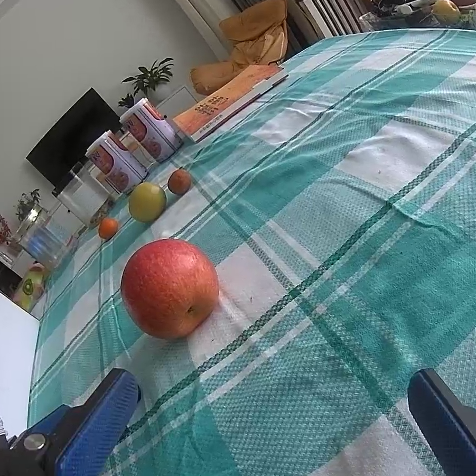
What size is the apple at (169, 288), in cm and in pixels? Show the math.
True size: about 6.4 cm
Opposite edges: (135, 252), (201, 322)
Size in pixels = sqrt((201 - 135)^2 + (322 - 252)^2) = 96 px
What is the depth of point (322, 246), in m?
0.21
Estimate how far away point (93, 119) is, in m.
2.30
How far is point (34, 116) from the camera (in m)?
2.06
